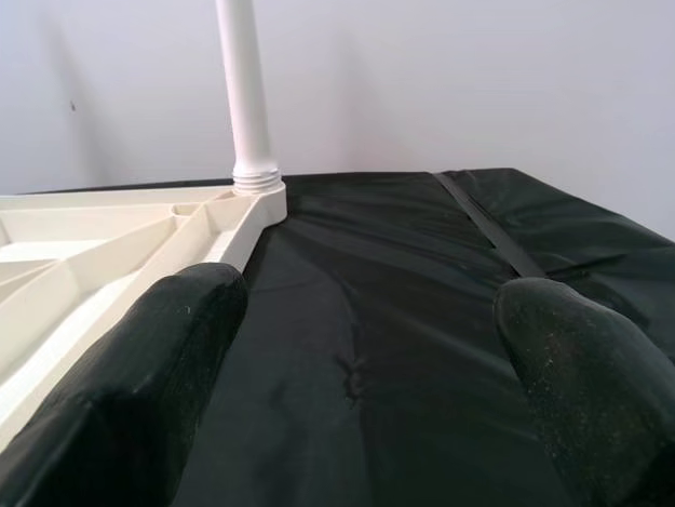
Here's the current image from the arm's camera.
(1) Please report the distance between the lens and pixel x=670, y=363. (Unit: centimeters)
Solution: Approx. 6.4 cm.
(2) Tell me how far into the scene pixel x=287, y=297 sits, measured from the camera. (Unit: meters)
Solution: Approx. 0.324 m.
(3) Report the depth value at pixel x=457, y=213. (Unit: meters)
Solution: Approx. 0.482 m.
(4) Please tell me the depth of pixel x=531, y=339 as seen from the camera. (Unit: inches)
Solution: Approx. 3.3 in.
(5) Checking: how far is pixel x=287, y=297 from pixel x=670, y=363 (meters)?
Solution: Approx. 0.274 m.
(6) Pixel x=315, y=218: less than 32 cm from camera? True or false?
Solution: False.
